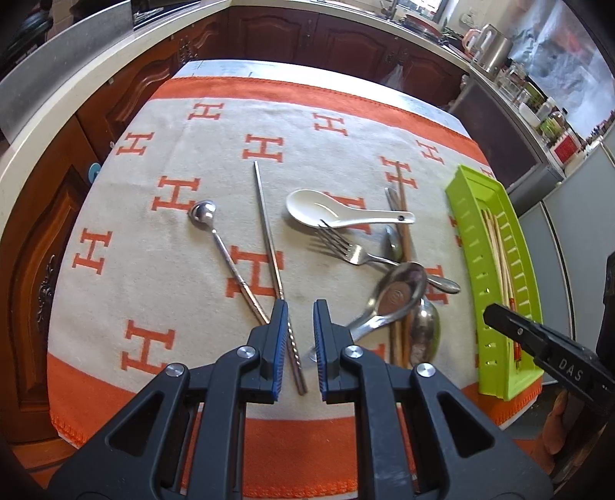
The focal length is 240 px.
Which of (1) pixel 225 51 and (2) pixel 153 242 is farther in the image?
(1) pixel 225 51

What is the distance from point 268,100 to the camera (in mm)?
303

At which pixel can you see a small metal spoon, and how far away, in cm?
(223, 250), 19.2 cm

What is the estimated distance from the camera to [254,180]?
0.762 ft

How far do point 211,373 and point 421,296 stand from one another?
175 millimetres

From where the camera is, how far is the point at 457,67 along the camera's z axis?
68.1 centimetres

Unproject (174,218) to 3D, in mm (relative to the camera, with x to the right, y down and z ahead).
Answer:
(-118, -22, 198)

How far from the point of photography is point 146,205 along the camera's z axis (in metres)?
0.20

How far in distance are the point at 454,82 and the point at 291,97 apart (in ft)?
3.38

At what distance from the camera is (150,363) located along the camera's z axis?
139mm

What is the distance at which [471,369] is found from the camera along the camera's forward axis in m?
0.18

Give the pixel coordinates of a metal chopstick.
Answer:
[269,239]

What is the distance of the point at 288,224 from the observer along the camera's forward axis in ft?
0.71

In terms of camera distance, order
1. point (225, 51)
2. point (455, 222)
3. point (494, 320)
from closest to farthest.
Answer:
point (494, 320), point (455, 222), point (225, 51)

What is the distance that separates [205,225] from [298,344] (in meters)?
0.13

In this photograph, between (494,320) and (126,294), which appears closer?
(494,320)

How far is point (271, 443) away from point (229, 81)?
0.47 m

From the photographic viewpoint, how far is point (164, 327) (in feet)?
0.51

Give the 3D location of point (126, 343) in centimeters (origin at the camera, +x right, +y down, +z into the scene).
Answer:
(-14.3, 8.4, 14.1)
